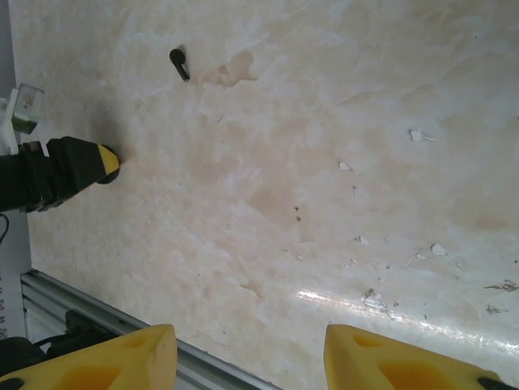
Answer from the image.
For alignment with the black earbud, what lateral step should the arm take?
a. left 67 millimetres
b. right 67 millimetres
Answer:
a
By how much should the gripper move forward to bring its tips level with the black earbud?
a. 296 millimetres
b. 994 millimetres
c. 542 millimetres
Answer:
a
